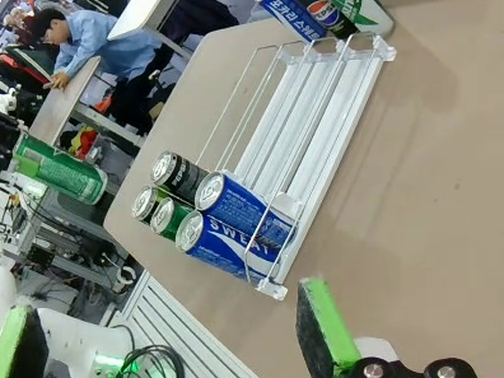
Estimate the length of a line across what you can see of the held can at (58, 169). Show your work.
Physical size ~ 5.0 cm
Opposite edges: (50, 186), (67, 153)
Apparent size = sqrt((67 - 50)**2 + (186 - 153)**2) = 37 px
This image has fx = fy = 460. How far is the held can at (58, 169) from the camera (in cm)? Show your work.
Distance from the camera = focal length * physical size / apparent size = 460 * 5.0 / 37 = 62.2 cm
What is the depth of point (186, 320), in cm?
96.3
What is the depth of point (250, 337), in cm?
58.1
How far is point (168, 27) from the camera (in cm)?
301.7
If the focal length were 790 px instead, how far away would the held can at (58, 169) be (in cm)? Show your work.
Distance from the camera = focal length * physical size / apparent size = 790 * 5.0 / 37 = 106.8 cm
